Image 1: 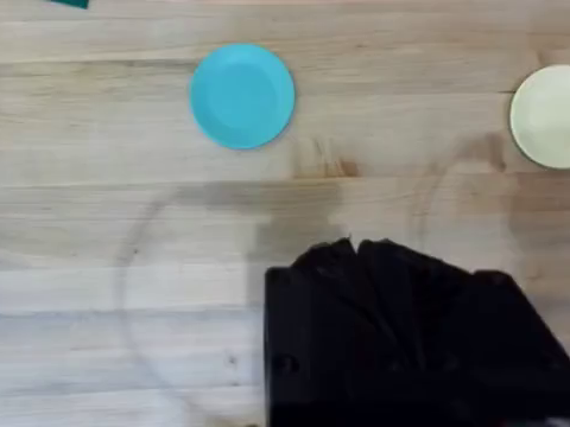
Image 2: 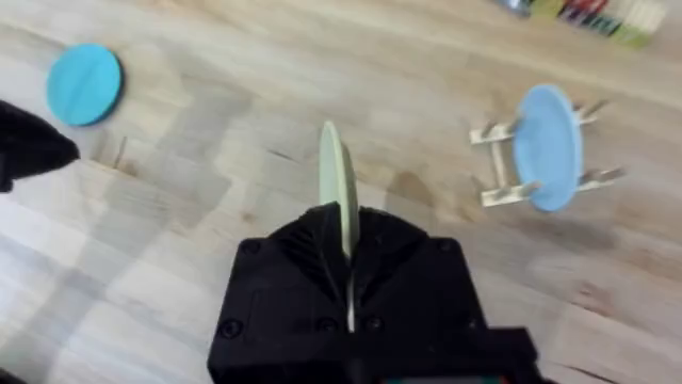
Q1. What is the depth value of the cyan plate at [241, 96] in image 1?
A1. 475 mm.

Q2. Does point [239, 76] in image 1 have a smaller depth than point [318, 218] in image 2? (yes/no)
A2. No.

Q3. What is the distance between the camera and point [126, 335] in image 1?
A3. 463 mm.

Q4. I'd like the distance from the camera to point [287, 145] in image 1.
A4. 483 mm.

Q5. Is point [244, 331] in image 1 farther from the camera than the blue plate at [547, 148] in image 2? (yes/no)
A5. Yes.

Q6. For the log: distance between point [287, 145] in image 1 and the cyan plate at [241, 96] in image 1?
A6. 74 mm.

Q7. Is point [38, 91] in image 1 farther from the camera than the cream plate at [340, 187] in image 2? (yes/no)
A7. Yes.

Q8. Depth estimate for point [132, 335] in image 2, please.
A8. 475 mm.

